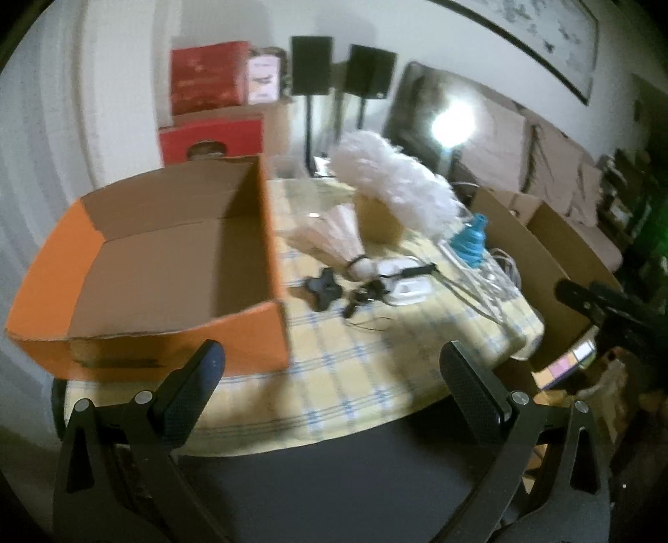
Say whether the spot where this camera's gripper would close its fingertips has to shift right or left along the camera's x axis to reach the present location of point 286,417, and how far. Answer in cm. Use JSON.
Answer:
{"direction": "left", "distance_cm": 3.6}

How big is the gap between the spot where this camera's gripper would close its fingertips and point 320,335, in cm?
10.9

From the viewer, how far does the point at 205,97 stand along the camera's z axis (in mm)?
535

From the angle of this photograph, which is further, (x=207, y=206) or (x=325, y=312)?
(x=207, y=206)

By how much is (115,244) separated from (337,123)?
3.479 ft

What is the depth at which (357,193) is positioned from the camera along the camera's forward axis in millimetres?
310

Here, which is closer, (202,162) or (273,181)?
(202,162)

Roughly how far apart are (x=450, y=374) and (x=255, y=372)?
0.16m

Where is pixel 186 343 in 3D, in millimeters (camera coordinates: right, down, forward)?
(-86, 44, 131)

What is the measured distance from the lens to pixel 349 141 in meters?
0.31

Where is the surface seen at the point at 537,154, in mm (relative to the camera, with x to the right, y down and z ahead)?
(1114, -624, 961)

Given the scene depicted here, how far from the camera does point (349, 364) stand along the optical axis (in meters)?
0.22

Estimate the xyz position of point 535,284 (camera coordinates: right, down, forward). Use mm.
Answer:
(317, 23, 309)

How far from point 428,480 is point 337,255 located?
0.25 m

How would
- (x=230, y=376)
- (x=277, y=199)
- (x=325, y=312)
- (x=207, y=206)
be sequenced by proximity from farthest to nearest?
(x=277, y=199) → (x=207, y=206) → (x=325, y=312) → (x=230, y=376)

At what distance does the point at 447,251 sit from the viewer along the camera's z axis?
0.969ft

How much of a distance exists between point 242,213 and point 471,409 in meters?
0.35

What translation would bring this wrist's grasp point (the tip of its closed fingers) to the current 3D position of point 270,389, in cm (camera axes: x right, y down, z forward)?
(-5.0, 6.3, 6.1)

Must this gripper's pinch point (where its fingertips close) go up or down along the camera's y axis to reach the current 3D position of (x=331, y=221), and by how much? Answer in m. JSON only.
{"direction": "up", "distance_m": 0.087}

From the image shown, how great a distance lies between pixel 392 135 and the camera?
1.09 meters

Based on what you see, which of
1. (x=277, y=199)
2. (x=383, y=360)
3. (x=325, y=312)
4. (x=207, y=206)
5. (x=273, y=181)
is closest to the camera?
(x=383, y=360)

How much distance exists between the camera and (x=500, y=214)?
1.248 ft

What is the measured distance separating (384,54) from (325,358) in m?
1.01

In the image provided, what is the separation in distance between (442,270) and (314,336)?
193 mm

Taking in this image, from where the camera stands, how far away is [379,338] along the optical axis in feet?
0.78

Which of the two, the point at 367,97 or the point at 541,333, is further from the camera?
the point at 367,97

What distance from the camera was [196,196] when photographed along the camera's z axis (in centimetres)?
31.1
